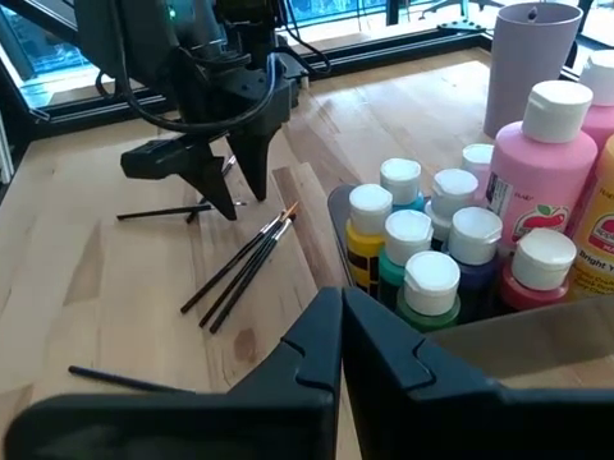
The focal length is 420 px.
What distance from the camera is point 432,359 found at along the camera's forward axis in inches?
2.57

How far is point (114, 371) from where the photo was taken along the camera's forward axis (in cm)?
30.4

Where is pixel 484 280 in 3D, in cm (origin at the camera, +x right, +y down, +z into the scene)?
(10.4, 3.0, 24.2)

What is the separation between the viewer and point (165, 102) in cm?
62.2

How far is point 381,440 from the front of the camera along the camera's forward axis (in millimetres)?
69

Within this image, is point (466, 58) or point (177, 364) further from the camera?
point (466, 58)

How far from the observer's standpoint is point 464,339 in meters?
0.220

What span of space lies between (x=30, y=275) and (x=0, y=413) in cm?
14.2

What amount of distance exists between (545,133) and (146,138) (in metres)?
0.503

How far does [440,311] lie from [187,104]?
258 mm

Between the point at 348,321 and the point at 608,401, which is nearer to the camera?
the point at 608,401

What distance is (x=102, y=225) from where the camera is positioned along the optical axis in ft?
1.428

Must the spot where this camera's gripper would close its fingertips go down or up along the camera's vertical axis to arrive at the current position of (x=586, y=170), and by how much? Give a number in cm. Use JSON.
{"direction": "up", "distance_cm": 5.0}

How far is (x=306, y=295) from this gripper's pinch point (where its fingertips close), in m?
0.234

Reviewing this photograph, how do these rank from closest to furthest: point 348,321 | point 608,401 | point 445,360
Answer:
point 608,401 → point 445,360 → point 348,321

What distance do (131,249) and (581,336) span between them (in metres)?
0.374

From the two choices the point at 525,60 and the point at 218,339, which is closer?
the point at 218,339

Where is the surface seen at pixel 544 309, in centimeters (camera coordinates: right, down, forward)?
(12.4, 4.2, 21.5)

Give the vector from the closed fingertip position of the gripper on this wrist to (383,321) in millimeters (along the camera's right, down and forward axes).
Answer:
(5, -1, -28)

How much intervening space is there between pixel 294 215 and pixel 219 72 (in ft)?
0.493

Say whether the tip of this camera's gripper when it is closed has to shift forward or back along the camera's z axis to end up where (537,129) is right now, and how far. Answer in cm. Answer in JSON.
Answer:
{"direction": "forward", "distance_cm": 10.4}

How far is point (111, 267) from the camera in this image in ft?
1.267

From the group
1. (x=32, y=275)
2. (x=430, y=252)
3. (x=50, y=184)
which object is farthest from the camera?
(x=50, y=184)

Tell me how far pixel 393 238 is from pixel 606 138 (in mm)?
132

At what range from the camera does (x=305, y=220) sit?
1.346 ft

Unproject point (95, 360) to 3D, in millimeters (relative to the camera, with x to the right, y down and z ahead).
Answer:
(-161, 100, 312)

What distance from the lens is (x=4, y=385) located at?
30.3 cm
